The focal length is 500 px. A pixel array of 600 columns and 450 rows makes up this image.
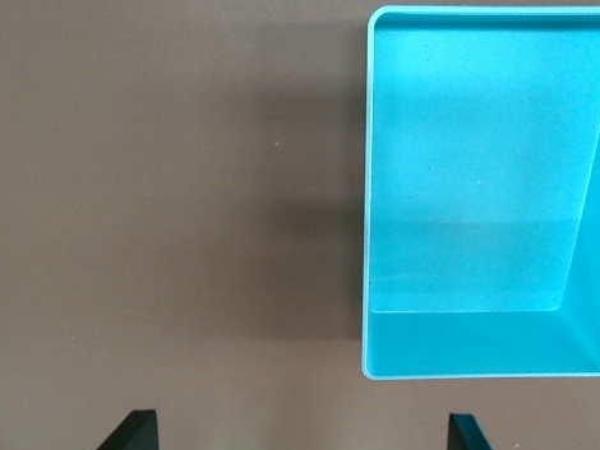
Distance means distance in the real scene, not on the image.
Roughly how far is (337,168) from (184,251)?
0.184 m

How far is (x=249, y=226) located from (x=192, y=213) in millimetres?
59

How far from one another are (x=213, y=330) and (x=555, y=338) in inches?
14.63

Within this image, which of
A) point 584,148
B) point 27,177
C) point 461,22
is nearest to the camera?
point 461,22

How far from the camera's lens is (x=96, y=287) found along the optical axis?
0.552m

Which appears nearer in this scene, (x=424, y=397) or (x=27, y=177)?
(x=27, y=177)

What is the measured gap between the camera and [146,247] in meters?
0.530

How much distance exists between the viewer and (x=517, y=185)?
18.78 inches

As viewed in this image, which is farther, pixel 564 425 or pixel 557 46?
pixel 564 425

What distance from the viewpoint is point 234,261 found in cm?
53.0

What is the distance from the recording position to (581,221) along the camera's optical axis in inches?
19.05

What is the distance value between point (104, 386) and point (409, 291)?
38.4cm

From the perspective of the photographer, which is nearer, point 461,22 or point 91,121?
point 461,22

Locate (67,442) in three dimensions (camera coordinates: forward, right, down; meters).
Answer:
(0.647, -0.300, 0.282)

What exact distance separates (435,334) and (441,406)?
142 millimetres

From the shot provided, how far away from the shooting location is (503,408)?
0.588m

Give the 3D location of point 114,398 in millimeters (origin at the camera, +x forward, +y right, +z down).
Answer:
(614, -227, 213)

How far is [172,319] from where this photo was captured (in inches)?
22.18

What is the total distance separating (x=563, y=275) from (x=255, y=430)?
1.360 ft

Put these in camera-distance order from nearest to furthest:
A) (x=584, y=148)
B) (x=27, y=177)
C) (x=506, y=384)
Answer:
(x=584, y=148) → (x=27, y=177) → (x=506, y=384)

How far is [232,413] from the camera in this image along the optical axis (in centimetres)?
61.4

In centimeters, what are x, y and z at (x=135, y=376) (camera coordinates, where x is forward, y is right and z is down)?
(59.8, -19.5, 18.2)

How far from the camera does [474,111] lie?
453mm
